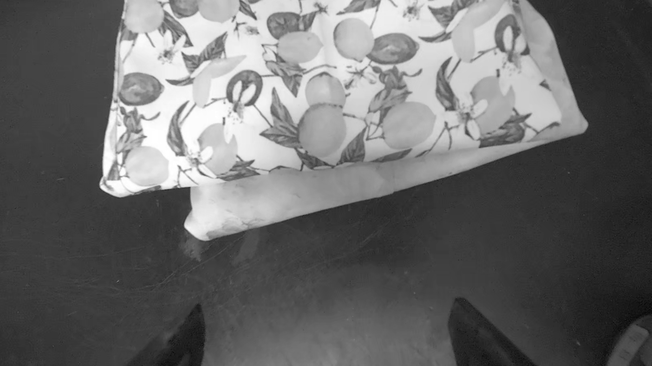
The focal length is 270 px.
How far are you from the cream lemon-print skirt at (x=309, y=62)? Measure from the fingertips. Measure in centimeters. The separation between the fingertips and the cream lemon-print skirt at (x=309, y=62) measures 11.0 cm.
